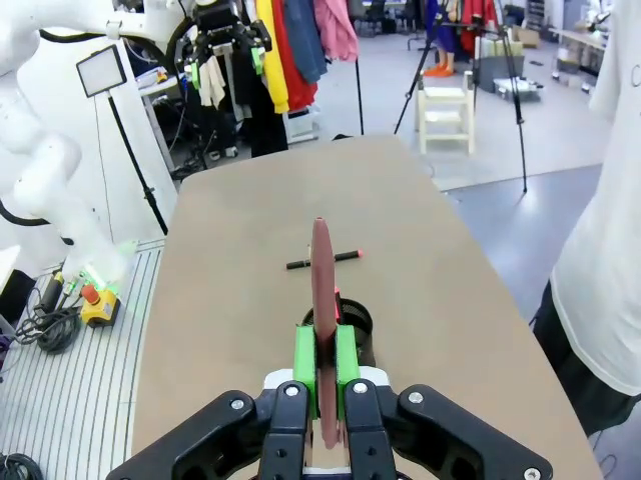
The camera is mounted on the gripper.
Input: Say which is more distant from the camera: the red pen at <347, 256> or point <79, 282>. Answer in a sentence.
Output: The farther one is point <79, 282>.
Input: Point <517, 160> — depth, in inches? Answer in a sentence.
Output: I'd say 98.4 inches.
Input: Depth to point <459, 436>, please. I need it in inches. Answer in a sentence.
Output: That's 3.2 inches.
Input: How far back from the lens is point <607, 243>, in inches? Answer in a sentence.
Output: The depth is 17.0 inches.
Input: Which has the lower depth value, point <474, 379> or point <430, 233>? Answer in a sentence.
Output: Point <474, 379> is closest.
